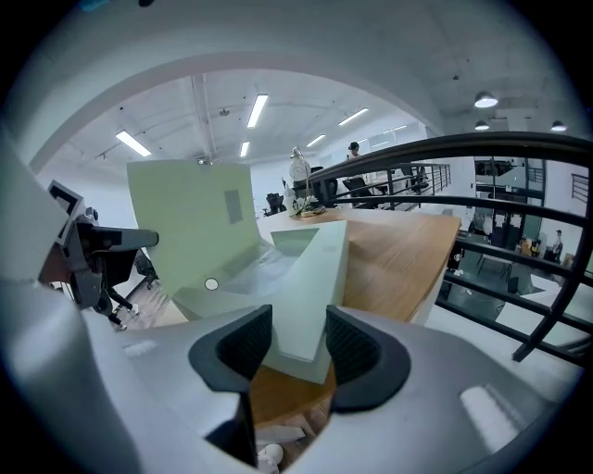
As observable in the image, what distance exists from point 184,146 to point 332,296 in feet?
18.93

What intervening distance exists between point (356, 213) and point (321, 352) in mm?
615

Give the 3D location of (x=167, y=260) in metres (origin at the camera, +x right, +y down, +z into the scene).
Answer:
(-0.205, 0.037, 0.175)

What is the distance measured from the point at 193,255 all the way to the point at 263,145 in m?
6.37

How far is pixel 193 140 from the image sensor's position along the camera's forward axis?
3.29 meters

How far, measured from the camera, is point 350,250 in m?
0.31

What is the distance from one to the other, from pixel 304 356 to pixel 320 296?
5.4 cm

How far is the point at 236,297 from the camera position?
0.14 meters

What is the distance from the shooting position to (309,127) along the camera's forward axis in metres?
4.93

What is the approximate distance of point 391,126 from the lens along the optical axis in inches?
132.57

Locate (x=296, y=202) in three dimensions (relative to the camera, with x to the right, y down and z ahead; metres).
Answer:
(0.003, -0.240, 0.927)

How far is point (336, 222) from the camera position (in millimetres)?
328

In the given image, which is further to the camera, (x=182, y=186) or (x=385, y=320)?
(x=182, y=186)

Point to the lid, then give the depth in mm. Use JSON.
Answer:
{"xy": [190, 223], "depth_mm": 231}

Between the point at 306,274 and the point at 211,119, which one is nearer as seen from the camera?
the point at 306,274

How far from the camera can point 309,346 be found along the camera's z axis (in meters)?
0.09

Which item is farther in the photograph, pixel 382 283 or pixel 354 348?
pixel 382 283

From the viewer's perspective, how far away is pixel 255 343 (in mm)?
82
